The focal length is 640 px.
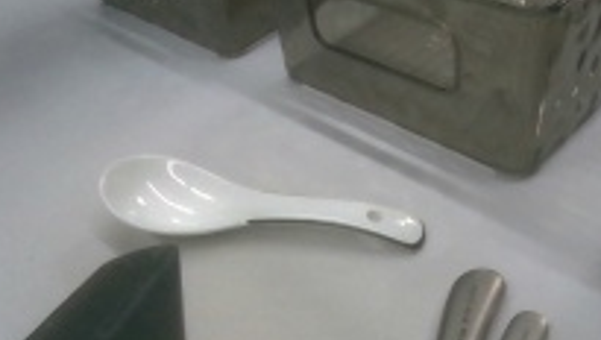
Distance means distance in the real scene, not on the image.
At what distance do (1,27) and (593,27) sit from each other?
14.91 inches

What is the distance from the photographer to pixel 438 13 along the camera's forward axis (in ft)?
0.81

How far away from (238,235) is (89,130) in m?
0.12

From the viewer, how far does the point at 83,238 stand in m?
0.28

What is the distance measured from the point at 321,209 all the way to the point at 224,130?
8.8cm

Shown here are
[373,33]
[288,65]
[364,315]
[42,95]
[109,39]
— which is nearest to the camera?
[364,315]

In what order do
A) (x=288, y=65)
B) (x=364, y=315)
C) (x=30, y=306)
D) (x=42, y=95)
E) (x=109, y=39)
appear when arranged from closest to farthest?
(x=364, y=315), (x=30, y=306), (x=288, y=65), (x=42, y=95), (x=109, y=39)

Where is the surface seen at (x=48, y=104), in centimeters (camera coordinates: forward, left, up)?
(37.2, 14.0, 3.6)

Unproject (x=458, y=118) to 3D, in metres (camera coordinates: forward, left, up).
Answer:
(0.271, -0.067, 0.022)

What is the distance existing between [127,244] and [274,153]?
0.08 metres

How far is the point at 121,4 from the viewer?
44.1 cm

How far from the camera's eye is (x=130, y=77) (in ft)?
1.25

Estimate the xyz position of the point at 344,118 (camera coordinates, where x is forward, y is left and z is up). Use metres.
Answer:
(0.319, -0.022, 0.025)

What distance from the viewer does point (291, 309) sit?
0.23 meters

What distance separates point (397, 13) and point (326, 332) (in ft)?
0.43

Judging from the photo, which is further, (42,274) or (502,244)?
(42,274)

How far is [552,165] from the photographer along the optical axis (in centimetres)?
27.0

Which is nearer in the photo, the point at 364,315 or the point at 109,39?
the point at 364,315

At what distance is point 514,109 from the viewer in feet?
0.81

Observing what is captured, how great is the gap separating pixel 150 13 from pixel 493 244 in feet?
0.90

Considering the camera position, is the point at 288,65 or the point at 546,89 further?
the point at 288,65

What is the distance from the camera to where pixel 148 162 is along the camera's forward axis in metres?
0.28

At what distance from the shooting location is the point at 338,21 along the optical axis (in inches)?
11.68
